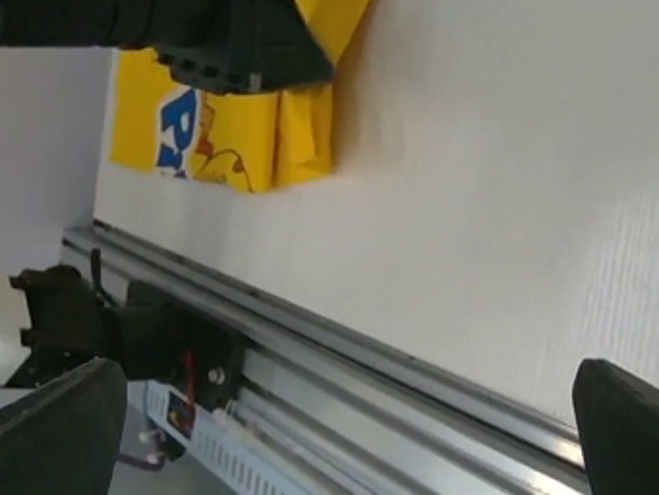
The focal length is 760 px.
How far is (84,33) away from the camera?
342mm

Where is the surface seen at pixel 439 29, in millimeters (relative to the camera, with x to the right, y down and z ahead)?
(63, -124, 433)

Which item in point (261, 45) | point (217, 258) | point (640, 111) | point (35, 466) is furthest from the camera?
point (217, 258)

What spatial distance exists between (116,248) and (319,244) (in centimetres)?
33.7

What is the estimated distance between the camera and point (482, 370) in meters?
0.400

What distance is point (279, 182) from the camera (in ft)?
1.784

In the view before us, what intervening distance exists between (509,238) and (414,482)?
154mm

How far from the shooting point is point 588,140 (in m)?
0.353

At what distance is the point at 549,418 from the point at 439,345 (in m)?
0.080

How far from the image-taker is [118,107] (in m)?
0.780

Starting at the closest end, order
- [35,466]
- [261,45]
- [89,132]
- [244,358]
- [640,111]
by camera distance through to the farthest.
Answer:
[35,466] → [640,111] → [261,45] → [244,358] → [89,132]

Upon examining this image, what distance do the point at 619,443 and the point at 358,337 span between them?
1.183 feet

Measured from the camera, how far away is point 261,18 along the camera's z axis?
15.63 inches

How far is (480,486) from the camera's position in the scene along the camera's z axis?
397 mm

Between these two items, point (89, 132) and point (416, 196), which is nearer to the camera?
point (416, 196)

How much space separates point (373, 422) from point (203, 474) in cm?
22.2

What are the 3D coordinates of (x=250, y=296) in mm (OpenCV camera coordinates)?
(-60, 38, 582)

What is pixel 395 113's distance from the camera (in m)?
0.460

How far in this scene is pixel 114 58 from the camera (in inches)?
31.38

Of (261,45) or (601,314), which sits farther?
(261,45)

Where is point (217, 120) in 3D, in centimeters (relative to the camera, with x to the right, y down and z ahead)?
(-8.6, -9.8, 59.3)

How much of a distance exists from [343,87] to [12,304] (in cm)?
27.2

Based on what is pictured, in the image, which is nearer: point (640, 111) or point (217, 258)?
point (640, 111)
